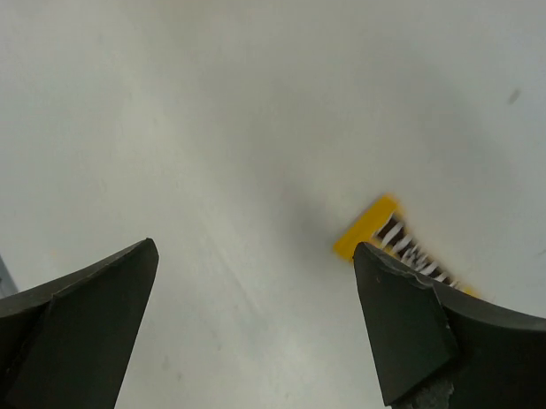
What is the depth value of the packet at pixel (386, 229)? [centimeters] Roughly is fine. 28 cm
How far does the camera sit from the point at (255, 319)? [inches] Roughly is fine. 12 in
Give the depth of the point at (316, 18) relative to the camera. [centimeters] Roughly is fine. 29 cm
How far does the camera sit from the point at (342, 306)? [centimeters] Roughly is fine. 29 cm
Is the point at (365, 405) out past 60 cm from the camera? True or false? false
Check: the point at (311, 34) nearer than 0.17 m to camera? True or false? false
